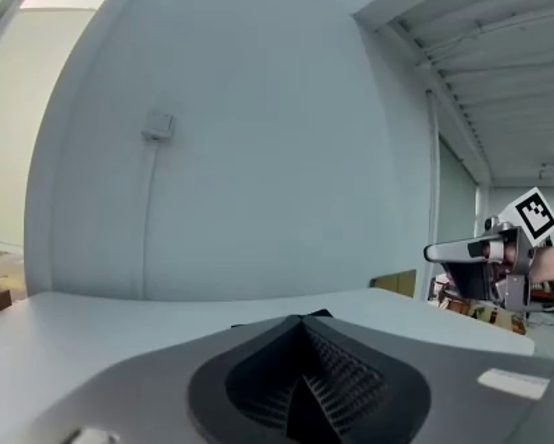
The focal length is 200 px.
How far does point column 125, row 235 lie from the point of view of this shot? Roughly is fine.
0.52 m
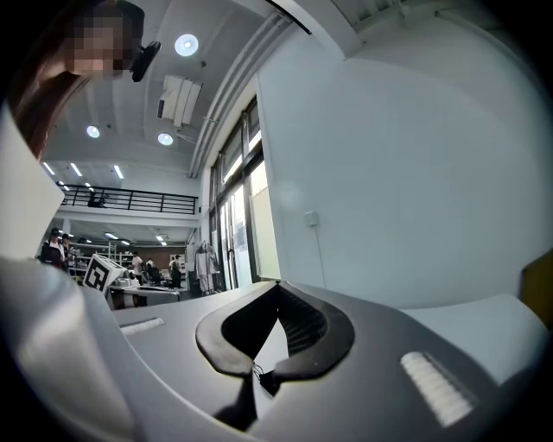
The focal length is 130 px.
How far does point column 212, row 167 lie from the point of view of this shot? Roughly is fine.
4.89 m
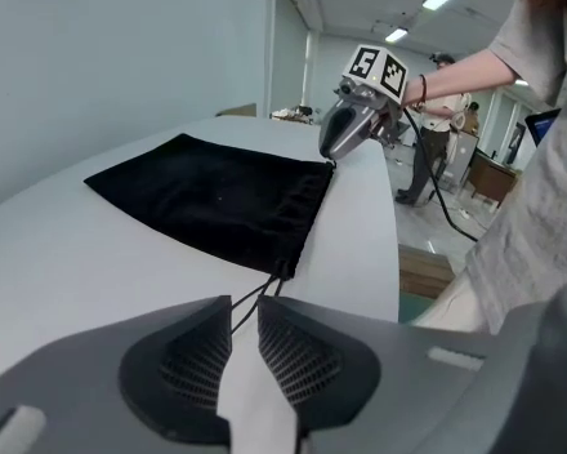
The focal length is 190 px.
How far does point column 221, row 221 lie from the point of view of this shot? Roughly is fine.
0.20 m
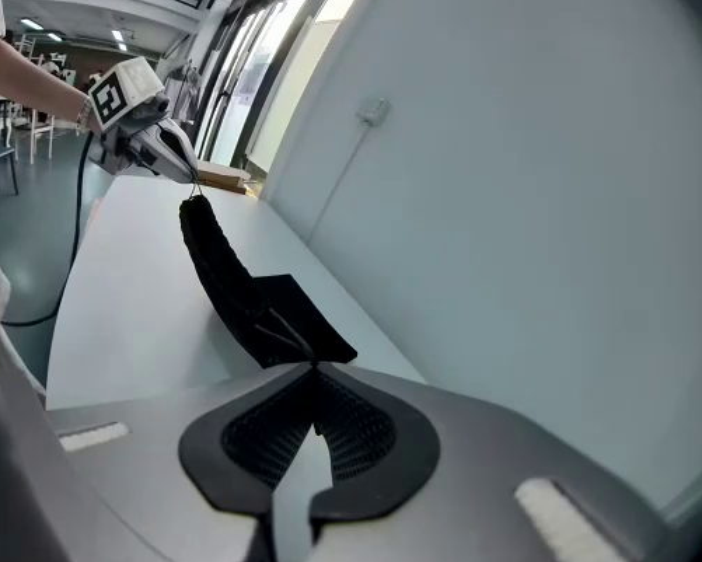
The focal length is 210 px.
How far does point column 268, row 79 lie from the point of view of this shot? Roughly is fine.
1.21 m
